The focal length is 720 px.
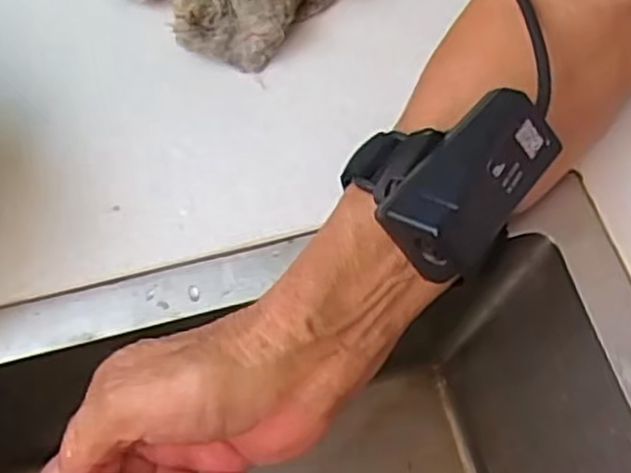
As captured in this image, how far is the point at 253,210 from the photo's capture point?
0.32 meters

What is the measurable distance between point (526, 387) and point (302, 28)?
21.8 cm

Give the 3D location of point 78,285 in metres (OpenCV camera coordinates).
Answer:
(-0.101, 0.021, 0.304)

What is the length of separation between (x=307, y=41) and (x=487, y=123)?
131 millimetres

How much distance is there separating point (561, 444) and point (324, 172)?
6.94 inches

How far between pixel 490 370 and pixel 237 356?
212 mm

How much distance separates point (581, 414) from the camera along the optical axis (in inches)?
13.40

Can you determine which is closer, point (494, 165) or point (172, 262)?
point (494, 165)

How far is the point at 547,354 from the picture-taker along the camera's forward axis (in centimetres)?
35.8

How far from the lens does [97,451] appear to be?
0.890ft

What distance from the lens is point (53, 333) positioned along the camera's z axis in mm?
300

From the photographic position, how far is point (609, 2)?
29.9cm

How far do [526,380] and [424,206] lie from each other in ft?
0.62

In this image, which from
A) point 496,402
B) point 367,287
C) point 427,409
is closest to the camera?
point 367,287

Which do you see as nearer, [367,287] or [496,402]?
[367,287]

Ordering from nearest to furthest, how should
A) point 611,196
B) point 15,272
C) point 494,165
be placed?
point 494,165
point 15,272
point 611,196

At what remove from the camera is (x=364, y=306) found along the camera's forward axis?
270mm

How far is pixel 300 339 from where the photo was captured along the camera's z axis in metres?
0.26

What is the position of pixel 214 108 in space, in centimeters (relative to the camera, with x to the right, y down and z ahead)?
(-4.8, -6.1, 33.6)

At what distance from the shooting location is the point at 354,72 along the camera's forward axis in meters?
0.35

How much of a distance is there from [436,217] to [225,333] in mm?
89

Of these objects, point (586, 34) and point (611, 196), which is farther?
point (611, 196)

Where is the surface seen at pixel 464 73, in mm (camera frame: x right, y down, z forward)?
(60, -67, 292)
